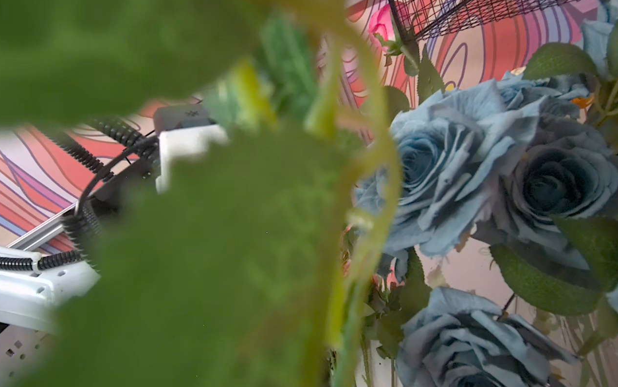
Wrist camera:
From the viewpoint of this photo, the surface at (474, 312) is 170mm away.
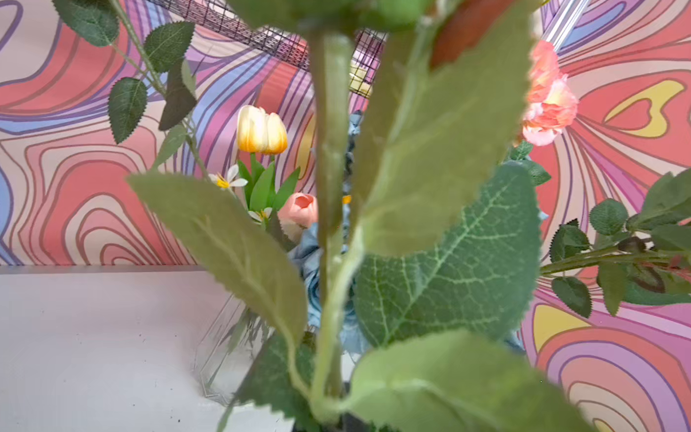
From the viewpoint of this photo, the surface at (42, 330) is 370mm away.
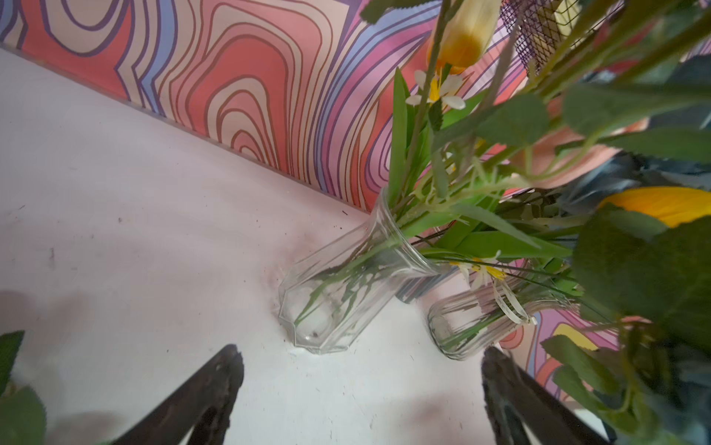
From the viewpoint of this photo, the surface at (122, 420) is 169mm away.
